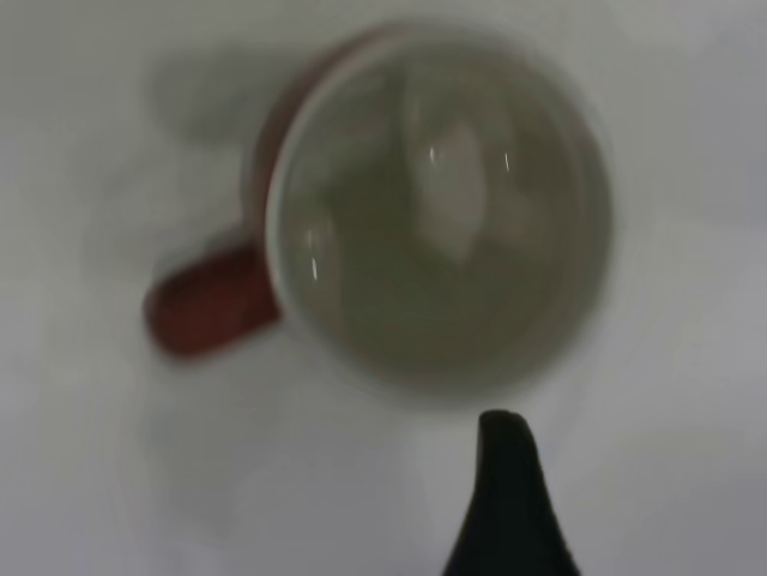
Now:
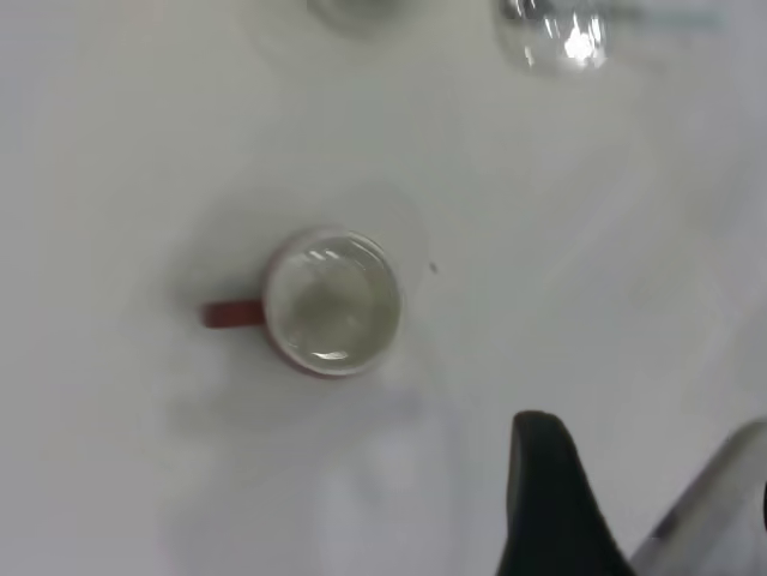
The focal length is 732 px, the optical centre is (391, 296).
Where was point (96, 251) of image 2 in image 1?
out of view
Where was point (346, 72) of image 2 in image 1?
out of view
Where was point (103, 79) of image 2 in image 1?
out of view
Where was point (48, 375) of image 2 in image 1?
out of view
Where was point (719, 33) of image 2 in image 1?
out of view
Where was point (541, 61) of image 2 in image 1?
out of view
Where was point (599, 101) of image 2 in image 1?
out of view
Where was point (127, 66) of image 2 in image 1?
out of view
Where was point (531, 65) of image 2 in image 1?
out of view
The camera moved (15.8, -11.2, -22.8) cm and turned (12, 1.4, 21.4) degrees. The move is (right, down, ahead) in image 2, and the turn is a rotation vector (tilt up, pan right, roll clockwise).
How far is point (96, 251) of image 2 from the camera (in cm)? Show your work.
In image 1: out of view, so can't triangulate
Estimated depth ~ 49.1 cm
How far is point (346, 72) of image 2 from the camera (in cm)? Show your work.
In image 1: out of view, so can't triangulate
Estimated depth ~ 52.8 cm
